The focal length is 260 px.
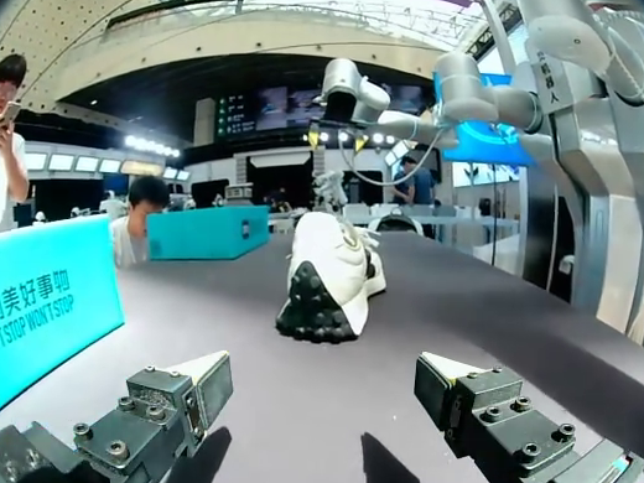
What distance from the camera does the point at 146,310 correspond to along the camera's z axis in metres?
0.311

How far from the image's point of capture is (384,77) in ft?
17.491

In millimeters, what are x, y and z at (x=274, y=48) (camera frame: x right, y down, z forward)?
(-1070, -4327, 4635)

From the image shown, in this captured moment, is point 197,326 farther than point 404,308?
No

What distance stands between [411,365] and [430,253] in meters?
0.558

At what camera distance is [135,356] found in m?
0.194

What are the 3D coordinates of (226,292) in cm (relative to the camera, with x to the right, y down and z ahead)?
(-15.6, 8.2, 39.9)

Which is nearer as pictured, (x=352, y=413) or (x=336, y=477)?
(x=336, y=477)

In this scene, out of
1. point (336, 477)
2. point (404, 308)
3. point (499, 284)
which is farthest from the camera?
point (499, 284)

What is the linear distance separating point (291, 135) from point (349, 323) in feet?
20.351

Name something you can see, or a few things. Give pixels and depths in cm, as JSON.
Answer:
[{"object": "shoe", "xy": [328, 281], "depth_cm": 24.2}]

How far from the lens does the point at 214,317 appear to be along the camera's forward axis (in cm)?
30.2

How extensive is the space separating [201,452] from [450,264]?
1.925ft

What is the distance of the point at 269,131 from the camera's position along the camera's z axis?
578.7 cm

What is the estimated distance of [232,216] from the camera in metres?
0.659

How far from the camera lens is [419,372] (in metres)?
0.098

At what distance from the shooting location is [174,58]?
4365 millimetres

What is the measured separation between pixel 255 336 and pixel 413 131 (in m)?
0.827
